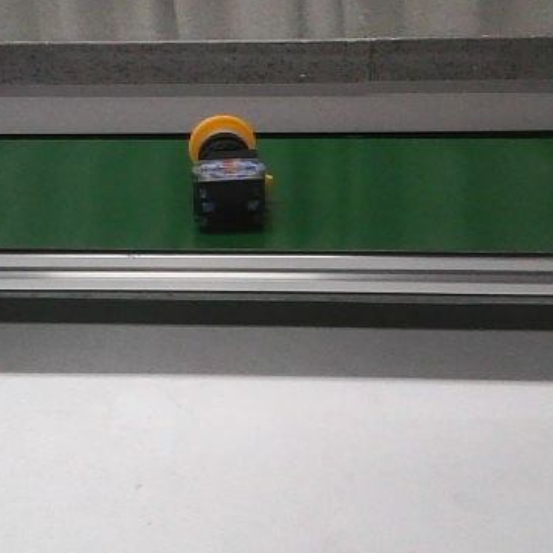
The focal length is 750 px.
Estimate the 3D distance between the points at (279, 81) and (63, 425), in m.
0.408
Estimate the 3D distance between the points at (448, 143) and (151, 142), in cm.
18.8
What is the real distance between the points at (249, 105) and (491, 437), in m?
0.421
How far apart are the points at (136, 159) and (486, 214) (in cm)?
21.1
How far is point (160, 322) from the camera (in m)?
0.422
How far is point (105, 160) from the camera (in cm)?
46.0
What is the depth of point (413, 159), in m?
0.453
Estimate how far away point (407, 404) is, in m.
0.356
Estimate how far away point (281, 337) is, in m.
0.408
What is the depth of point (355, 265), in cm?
36.1
